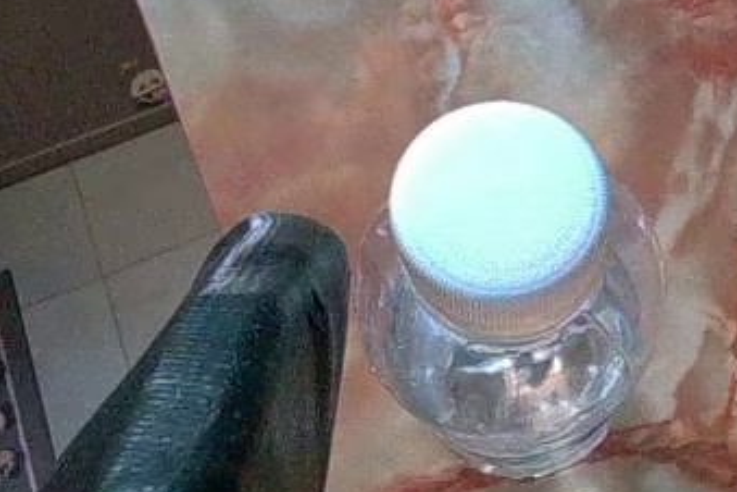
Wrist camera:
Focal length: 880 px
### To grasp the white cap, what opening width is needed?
26 mm.

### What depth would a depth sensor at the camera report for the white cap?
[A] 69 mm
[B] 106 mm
B

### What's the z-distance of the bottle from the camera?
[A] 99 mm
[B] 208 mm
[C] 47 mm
A

